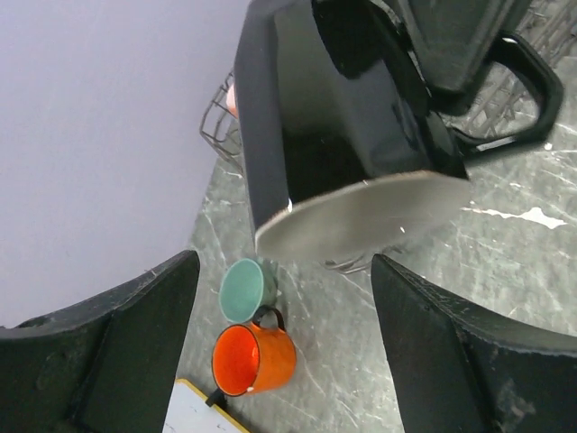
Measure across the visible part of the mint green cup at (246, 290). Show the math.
Real size: about 9.2 cm
Endpoints: (219, 290), (277, 290)
Size in the image = 277 - 219 = 58 px
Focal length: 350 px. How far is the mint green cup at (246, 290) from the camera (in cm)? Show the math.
Distance from the camera = focal length * real size / size in the image = 350 * 9.2 / 58 = 55.5 cm
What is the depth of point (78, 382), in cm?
7.3
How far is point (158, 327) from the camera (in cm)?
11.0
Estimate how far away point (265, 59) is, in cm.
13.6
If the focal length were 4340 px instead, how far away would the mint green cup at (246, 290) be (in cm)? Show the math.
Distance from the camera = focal length * real size / size in the image = 4340 * 9.2 / 58 = 688.4 cm
